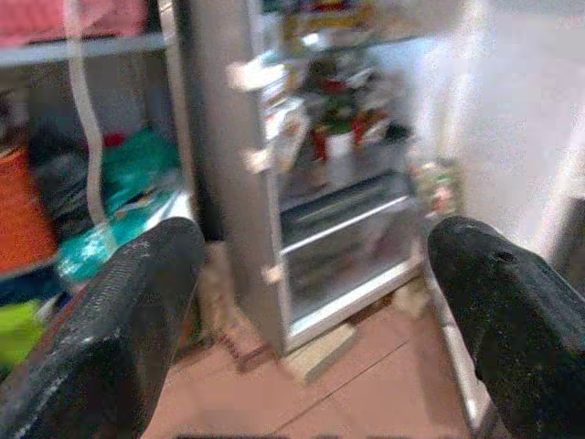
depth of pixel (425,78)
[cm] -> ~89.0 cm
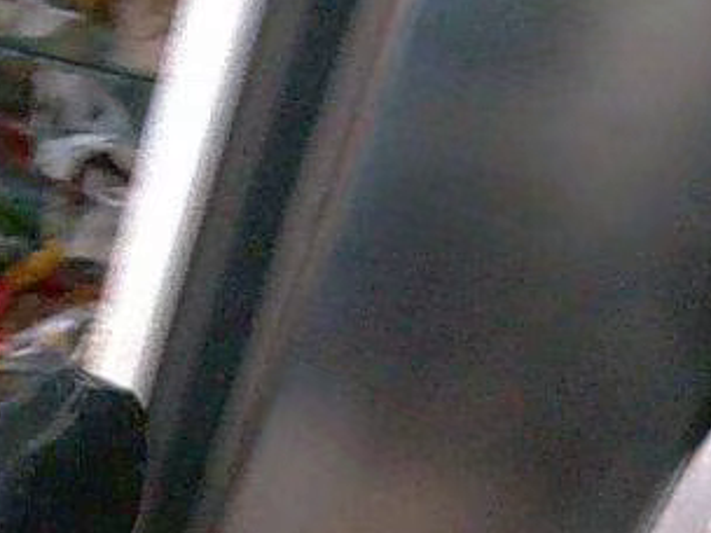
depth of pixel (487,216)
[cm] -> ~9.3 cm
